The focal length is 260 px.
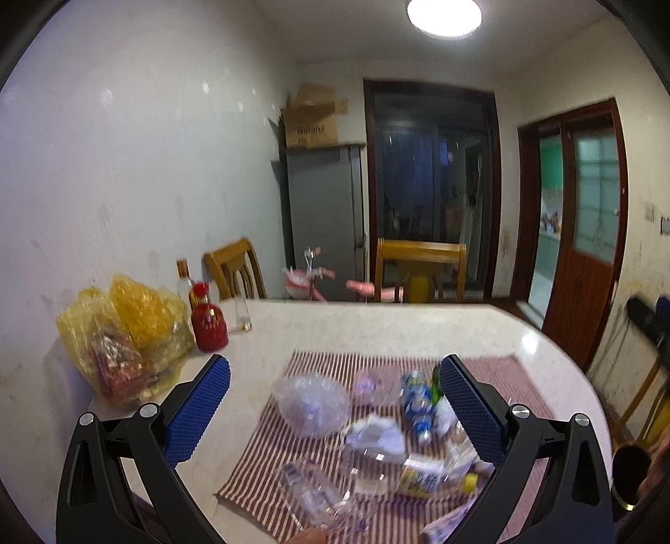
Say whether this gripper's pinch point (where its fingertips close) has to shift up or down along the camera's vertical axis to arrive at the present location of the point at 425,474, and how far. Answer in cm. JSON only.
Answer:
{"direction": "down", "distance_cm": 22.3}

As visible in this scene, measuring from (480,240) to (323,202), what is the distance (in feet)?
6.56

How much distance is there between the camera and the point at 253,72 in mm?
1235

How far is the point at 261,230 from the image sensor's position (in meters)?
1.70

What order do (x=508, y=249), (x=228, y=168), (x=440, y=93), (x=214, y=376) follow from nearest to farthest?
(x=214, y=376)
(x=228, y=168)
(x=440, y=93)
(x=508, y=249)

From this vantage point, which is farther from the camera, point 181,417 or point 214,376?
point 214,376

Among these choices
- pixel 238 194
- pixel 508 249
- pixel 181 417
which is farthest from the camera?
pixel 508 249

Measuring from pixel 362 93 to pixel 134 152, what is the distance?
247.7 centimetres

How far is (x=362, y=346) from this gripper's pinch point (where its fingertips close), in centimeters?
58.4

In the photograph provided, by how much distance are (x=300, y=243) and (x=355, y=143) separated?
3.005 feet

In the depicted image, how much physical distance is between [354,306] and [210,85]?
125.2 centimetres

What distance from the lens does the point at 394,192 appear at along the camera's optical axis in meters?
2.68

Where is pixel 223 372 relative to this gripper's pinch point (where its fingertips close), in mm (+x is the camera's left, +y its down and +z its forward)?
(51, 6, -24)

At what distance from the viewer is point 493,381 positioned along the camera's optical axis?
492 mm

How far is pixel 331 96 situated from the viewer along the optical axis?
71.48 inches

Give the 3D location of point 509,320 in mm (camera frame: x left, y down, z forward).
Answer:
(-624, 134, 756)

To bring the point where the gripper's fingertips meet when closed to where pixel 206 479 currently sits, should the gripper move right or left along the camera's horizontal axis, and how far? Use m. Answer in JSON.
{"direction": "left", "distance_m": 0.210}

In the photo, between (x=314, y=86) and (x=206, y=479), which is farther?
(x=314, y=86)

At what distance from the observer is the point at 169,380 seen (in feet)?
1.65

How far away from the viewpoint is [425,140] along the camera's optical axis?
2.42 m

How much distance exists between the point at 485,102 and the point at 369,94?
54.97 inches

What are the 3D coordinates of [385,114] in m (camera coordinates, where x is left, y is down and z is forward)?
(-0.568, -1.857, 2.372)

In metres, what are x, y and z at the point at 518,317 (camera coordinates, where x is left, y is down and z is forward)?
(-2.013, 0.375, 2.282)

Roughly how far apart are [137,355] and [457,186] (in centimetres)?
312.4

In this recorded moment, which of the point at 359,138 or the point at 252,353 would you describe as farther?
the point at 359,138

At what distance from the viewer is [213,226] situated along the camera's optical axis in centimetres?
112.7

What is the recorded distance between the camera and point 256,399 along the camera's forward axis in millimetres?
495
